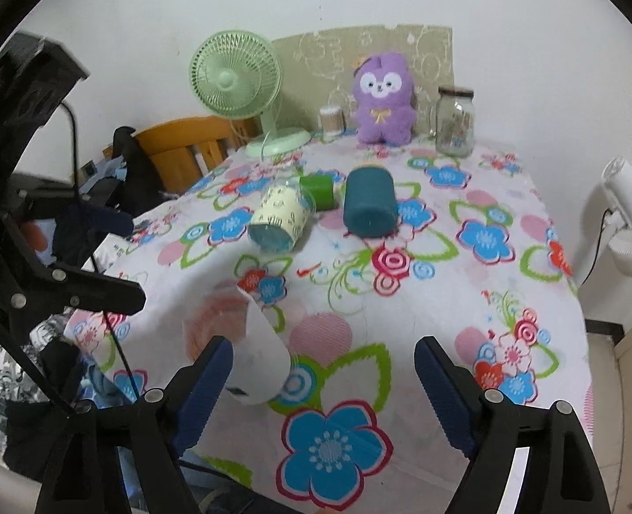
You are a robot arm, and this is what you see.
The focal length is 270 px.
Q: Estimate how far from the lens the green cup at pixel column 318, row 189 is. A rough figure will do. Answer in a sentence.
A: The distance from the camera to the green cup at pixel column 318, row 189 is 366 mm.
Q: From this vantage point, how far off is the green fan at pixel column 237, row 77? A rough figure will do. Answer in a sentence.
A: The distance between the lens and the green fan at pixel column 237, row 77 is 453 mm.
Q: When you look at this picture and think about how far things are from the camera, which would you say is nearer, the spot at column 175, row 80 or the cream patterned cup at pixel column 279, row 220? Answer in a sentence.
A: Comparing the spot at column 175, row 80 with the cream patterned cup at pixel column 279, row 220, the nearer to the camera is the cream patterned cup at pixel column 279, row 220.
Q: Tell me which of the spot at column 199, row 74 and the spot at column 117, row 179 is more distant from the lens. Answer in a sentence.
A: Between the spot at column 199, row 74 and the spot at column 117, row 179, the greater distance from the camera belongs to the spot at column 117, row 179.
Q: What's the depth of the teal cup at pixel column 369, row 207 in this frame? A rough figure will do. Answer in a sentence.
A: The image puts the teal cup at pixel column 369, row 207 at a depth of 302 mm.
